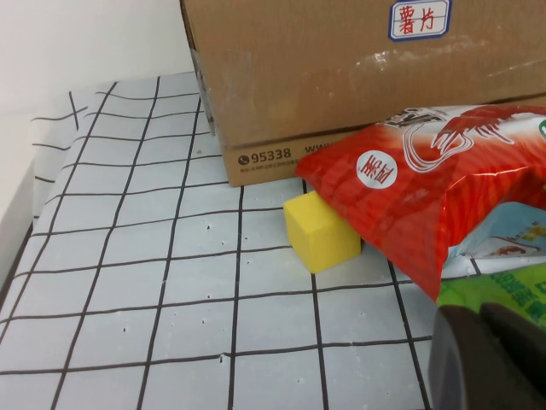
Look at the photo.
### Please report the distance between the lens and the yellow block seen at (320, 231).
About 30.7cm

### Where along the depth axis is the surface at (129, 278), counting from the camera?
About 35.6cm

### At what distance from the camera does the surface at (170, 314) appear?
About 32.6cm

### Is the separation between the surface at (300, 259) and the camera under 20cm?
No

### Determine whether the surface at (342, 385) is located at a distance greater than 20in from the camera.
No

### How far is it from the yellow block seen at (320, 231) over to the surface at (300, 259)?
About 4.4cm

